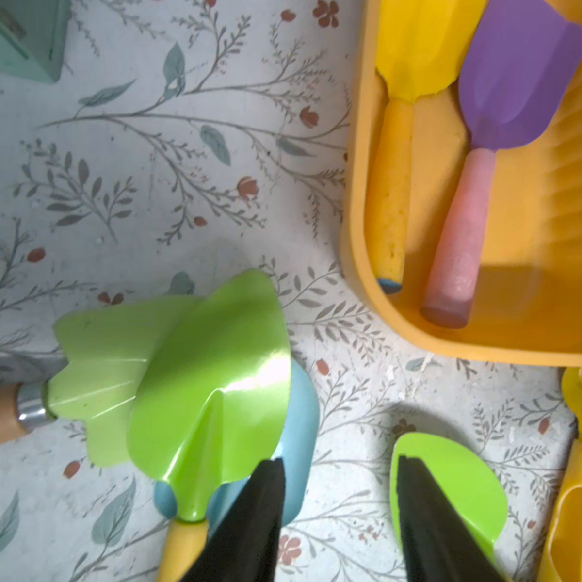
horizontal and vertical fingertip correction for the pink handle at (444, 310) (inches)	right: 2.2 and up: 0.3
measured fingertip distance to the purple shovel at (525, 53) (inches)	9.8
fingertip plane to the yellow handle at (571, 536) (inches)	2.1
